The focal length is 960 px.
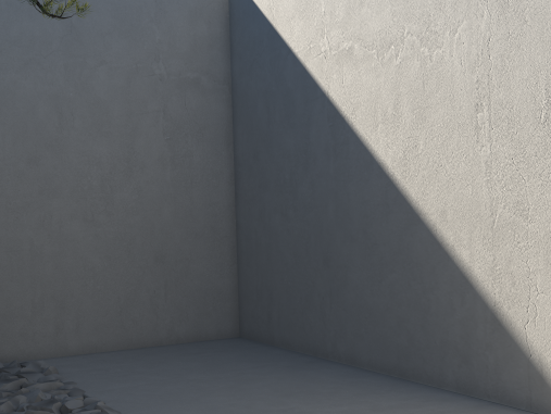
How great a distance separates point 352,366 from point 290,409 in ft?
3.84

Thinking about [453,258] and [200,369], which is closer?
[453,258]

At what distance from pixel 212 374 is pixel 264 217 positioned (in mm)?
1445

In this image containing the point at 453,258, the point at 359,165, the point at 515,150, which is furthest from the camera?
the point at 359,165

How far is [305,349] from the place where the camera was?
21.0ft

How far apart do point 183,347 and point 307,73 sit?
2.13 m

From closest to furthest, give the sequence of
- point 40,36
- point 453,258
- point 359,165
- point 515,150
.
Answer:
point 515,150
point 453,258
point 359,165
point 40,36

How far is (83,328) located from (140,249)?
0.69 m

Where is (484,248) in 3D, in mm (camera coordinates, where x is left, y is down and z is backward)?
(-1049, 209, -4864)

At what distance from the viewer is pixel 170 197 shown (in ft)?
22.8

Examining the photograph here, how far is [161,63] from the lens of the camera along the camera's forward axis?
693 centimetres

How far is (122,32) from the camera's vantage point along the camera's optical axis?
6.78m

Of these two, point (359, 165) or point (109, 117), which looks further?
point (109, 117)

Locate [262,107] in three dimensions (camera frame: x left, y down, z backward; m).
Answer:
(0.09, -0.70, -6.80)

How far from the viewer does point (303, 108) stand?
632 centimetres

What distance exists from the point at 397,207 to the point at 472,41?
1.06m

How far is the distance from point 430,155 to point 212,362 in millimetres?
2032

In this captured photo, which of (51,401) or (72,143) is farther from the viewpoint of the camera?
(72,143)

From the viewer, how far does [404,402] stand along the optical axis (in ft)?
16.0

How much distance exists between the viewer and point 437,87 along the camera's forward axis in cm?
514

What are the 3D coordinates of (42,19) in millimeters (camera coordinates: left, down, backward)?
(1571, -1268, -6503)

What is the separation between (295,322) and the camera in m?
6.51

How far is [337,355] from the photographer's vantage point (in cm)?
607
